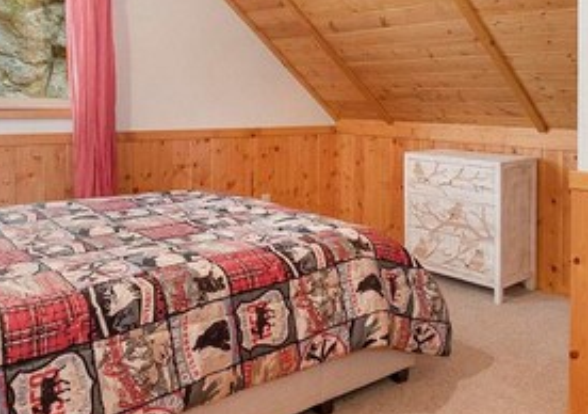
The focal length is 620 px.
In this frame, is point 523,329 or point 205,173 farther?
point 205,173

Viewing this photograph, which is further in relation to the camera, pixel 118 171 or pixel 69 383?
pixel 118 171

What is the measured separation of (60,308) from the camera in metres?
1.78

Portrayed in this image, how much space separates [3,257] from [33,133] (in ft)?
6.40

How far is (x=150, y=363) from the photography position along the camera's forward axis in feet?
6.18

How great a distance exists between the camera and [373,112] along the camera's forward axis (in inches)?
192

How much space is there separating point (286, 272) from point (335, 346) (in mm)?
334

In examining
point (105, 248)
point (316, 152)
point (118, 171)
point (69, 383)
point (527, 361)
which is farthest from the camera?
point (316, 152)

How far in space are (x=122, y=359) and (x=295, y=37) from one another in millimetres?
3205

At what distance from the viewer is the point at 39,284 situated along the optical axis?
73.9 inches

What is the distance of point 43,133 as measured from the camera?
3.95 meters

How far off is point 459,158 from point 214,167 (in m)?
1.87

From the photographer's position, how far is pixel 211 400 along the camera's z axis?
201 centimetres

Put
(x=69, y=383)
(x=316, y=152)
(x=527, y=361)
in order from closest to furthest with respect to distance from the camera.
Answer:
(x=69, y=383) < (x=527, y=361) < (x=316, y=152)

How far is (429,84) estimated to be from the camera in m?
4.09

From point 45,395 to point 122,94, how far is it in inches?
112

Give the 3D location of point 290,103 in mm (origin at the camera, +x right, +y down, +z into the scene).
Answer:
(-13, -875, 5068)

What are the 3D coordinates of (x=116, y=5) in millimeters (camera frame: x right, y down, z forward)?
(-1176, -1360, 4104)

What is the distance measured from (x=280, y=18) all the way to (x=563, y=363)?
116 inches

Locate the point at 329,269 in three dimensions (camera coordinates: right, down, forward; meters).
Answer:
(0.14, 0.22, 2.31)

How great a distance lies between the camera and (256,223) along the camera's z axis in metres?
2.67

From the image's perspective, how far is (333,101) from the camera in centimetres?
512

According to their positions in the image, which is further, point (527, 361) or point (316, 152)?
point (316, 152)
